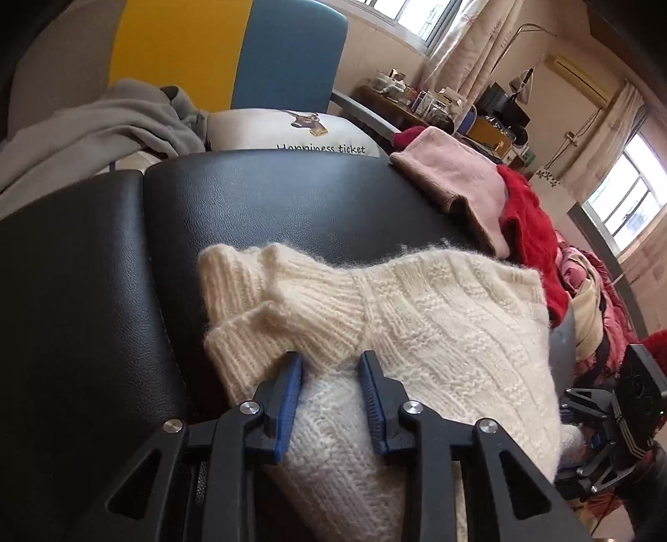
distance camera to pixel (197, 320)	0.151 m
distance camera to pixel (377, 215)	0.300 m
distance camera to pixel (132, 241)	0.163 m
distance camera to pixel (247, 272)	0.132 m
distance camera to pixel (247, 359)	0.112 m
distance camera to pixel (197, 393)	0.126 m
